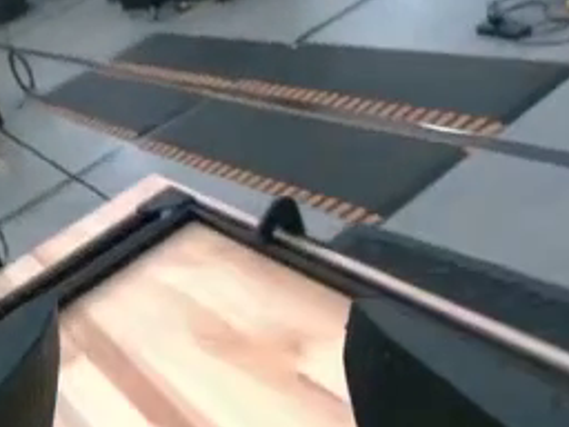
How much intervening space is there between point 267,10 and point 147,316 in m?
4.658

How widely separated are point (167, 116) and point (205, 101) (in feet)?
0.809

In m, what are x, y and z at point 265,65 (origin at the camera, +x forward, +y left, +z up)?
(4.440, 0.132, 0.902)

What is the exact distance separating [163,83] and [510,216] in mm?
2634

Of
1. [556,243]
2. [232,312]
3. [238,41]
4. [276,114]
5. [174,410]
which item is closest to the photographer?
[174,410]

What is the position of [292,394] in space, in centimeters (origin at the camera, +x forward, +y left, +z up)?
(68.6, -0.4, -16.9)

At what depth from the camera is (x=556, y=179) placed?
9.269ft

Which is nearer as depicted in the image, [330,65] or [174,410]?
[174,410]

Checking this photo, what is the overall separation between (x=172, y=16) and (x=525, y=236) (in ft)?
12.715

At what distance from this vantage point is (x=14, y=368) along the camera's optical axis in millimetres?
77

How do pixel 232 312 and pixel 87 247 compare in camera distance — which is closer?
pixel 232 312

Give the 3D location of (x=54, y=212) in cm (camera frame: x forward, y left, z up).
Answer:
(351.0, 116.9, 0.5)

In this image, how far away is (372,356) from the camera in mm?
98

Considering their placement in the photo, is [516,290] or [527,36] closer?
[516,290]

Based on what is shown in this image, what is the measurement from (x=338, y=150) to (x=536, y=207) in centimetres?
93.7

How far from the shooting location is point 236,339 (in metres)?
0.770

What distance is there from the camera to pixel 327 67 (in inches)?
164.04

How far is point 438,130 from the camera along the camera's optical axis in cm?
329.5

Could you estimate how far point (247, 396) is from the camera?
2.286 ft

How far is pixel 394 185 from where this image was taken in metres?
3.027

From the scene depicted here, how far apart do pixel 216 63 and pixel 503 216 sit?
2.498m

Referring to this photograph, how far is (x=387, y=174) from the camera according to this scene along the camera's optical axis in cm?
311.3

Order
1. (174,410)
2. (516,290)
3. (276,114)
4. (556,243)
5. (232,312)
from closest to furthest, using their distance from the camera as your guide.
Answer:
(174,410) < (232,312) < (516,290) < (556,243) < (276,114)
